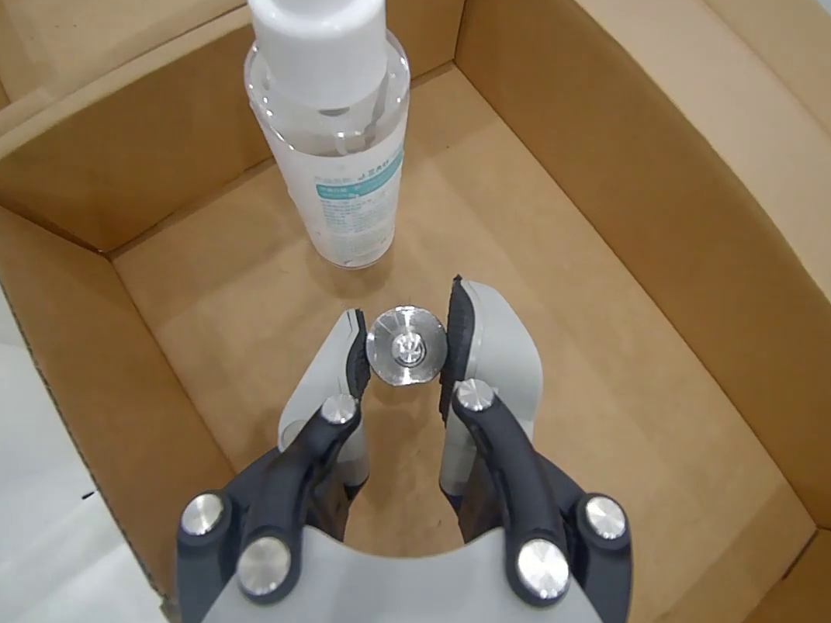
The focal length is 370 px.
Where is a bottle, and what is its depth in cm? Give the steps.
Location: (332, 126)
Edge pixels: (247, 92), (409, 92)
Size in pixels = 409 - 247 = 162 px
Actual size ~ 3.9 cm
Distance = focal length * actual size / size in pixels = 370 * 3.9 / 162 = 8.9 cm
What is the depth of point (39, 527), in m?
0.14
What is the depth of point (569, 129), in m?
0.17
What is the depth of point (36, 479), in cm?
14.7
